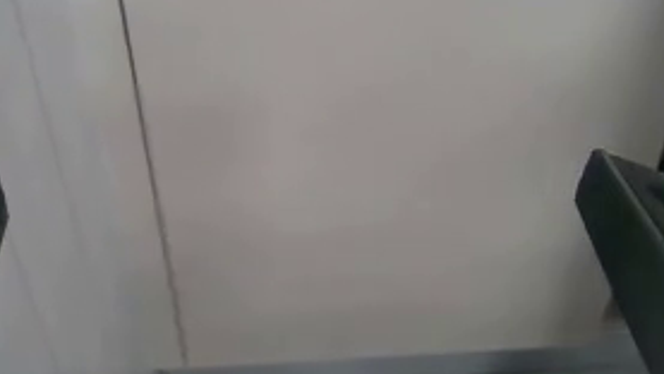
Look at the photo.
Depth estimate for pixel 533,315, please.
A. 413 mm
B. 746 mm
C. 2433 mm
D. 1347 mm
B
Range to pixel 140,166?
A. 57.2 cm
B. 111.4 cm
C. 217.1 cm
A
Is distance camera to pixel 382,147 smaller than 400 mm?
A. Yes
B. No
B
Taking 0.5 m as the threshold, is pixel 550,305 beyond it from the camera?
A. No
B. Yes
B
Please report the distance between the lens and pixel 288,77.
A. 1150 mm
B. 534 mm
B
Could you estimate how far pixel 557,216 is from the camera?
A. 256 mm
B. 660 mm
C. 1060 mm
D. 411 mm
B
